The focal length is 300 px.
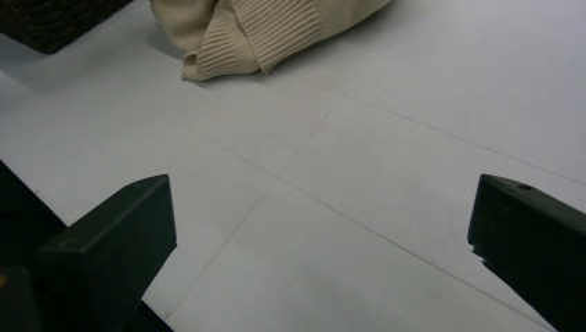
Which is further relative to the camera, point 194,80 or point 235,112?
point 194,80

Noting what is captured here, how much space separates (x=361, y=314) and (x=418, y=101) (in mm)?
163

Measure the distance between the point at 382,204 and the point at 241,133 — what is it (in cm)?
12.0

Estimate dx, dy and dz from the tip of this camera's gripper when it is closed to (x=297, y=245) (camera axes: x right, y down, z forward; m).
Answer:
(-0.006, 0.043, 0.074)

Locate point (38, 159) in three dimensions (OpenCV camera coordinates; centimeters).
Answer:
(-21.4, -0.5, 25.1)

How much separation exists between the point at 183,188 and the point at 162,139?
0.182ft

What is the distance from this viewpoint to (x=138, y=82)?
29.0cm

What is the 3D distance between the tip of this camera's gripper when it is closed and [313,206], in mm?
89

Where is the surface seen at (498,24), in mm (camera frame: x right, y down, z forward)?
(188, -129, 273)

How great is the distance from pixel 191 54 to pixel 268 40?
0.259ft

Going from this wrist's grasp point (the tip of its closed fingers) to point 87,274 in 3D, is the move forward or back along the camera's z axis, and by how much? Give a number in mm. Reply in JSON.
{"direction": "back", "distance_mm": 56}

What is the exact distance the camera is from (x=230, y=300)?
173 mm

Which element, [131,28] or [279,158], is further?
[131,28]

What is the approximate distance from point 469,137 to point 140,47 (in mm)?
326

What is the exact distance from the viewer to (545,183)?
7.35 inches

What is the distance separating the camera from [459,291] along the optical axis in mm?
160

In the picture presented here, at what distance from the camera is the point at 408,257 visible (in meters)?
0.173

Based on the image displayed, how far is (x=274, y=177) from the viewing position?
0.214m

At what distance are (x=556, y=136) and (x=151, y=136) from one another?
0.302 meters

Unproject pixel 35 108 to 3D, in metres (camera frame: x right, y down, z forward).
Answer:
(-0.248, -0.055, 0.287)

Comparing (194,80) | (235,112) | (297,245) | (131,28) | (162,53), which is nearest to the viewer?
(297,245)

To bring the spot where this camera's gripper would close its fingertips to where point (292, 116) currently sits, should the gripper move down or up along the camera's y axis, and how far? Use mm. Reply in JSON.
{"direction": "up", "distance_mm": 46}

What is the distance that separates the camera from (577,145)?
19.7cm

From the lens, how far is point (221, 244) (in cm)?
19.2

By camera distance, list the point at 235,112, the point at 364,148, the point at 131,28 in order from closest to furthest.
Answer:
the point at 364,148 < the point at 235,112 < the point at 131,28

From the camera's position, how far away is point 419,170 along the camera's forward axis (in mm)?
203

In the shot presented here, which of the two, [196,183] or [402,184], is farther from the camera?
[196,183]
